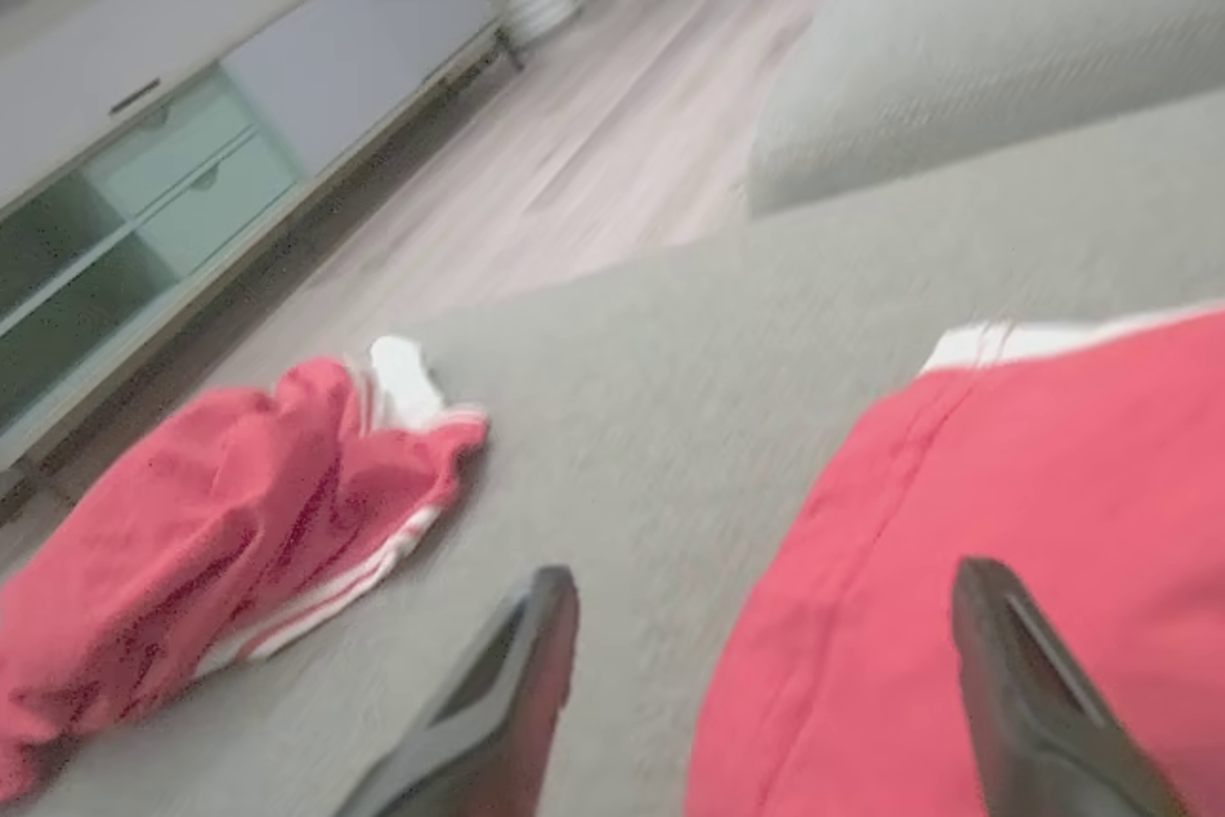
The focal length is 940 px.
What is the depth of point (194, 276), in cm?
202.9
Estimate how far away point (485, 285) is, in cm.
166.1
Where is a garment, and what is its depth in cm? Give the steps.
Position in the image: (266, 502)
Edge pixels: (93, 487), (215, 669)
Size in pixels = √((215 - 93)² + (669 - 487)²) = 219 px
True size ≈ 7.4 cm
Depth = focal length · true size / size in pixels = 940 · 7.4 / 219 = 31.8 cm
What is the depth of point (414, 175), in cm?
258.4
